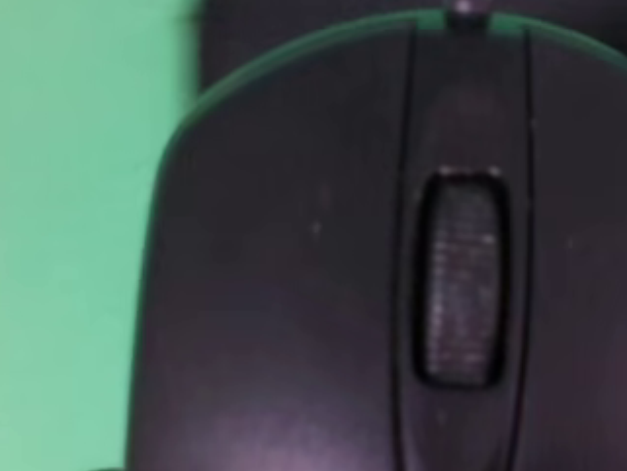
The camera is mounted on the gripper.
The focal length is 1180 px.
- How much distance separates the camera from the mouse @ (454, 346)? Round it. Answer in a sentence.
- It's about 10cm away.
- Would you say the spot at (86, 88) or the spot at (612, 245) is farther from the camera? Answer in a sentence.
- The spot at (86, 88) is deeper.
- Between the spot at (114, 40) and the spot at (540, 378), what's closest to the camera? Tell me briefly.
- The spot at (540, 378), it seems.
